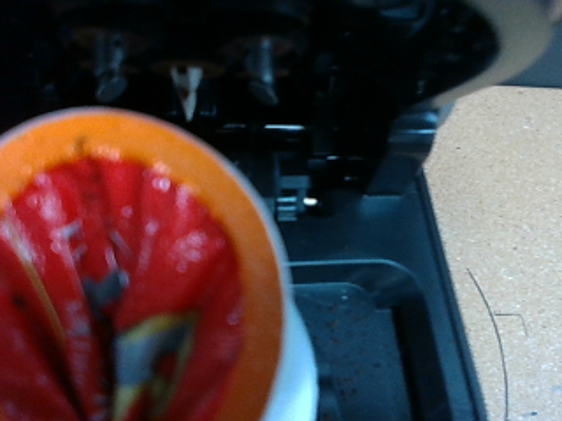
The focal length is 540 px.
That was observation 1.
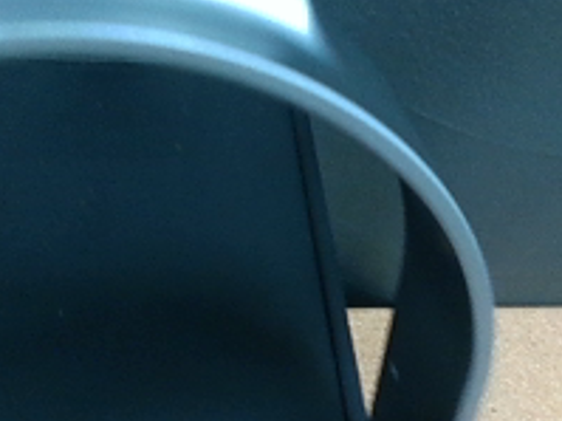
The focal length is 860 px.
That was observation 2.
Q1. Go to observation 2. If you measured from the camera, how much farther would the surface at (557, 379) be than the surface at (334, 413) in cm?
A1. About 37.2 cm.

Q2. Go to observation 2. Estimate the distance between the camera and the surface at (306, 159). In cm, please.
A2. About 24.8 cm.

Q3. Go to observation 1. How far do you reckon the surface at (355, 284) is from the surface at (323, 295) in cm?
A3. About 0.8 cm.

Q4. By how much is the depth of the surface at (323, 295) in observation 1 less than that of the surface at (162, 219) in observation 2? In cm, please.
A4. 9.7 cm.

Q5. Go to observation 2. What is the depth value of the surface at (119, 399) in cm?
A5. About 19.4 cm.

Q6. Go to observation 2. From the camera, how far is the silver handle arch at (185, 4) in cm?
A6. About 9.8 cm.

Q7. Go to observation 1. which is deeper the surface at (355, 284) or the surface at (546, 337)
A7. The surface at (546, 337).

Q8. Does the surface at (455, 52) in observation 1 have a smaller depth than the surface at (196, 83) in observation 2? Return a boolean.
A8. True

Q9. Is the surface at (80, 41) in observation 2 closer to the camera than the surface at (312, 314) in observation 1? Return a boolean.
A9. True

